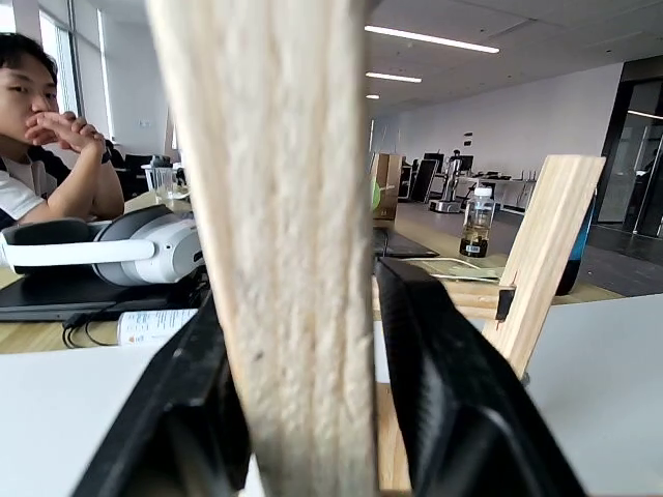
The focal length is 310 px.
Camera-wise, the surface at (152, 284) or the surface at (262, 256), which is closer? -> surface at (262, 256)
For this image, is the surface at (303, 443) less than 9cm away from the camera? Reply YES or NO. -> YES
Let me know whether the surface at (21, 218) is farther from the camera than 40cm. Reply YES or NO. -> YES
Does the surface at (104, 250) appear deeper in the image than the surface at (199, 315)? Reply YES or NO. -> YES
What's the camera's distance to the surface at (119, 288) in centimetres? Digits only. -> 46.0
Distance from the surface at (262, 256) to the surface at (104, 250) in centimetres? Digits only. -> 45.9
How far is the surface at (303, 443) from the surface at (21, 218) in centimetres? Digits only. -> 97.1
